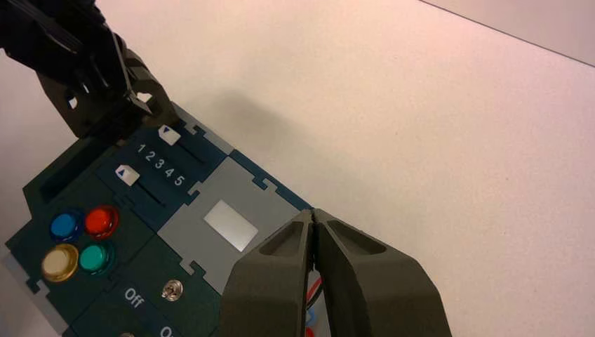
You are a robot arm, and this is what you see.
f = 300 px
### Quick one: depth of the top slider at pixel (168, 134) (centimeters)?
about 31.3 centimeters

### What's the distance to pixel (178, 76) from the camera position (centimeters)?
about 45.3 centimeters

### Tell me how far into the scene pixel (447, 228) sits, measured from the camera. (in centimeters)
about 34.1 centimeters

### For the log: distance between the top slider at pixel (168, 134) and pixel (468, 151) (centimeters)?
about 35.8 centimeters

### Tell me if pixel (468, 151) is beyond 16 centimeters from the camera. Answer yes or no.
yes

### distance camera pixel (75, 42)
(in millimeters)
about 201 millimeters

